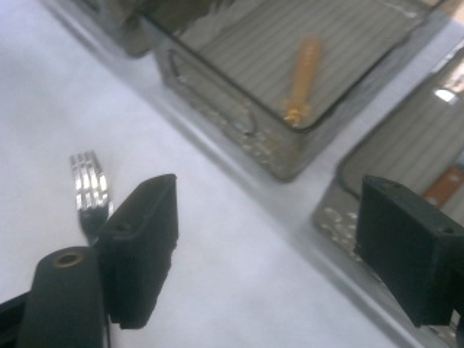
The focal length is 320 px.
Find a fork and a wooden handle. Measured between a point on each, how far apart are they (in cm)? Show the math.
Fork: at (94, 206), depth ≈ 23.4 cm
Wooden handle: at (451, 179), depth ≈ 23.0 cm
Gap in the image plane ≈ 26.4 cm
Depth gap = 23.4 - 23.0 = 0.4 cm
Distance = √(gap in the image plane² + depth gap²) = √(26.4² + 0.4²) = 26.4 cm
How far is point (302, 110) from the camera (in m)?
0.264
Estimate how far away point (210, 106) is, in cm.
23.4
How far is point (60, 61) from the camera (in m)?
0.293
